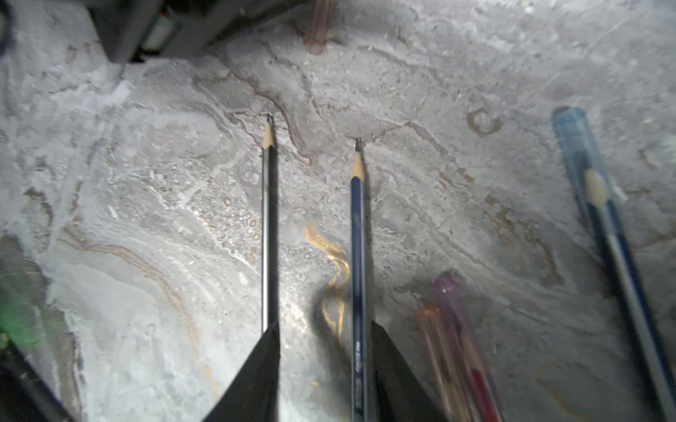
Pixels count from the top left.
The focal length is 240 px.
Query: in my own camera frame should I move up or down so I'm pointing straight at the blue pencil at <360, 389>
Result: down
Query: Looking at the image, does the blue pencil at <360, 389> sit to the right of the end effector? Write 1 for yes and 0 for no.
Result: 1
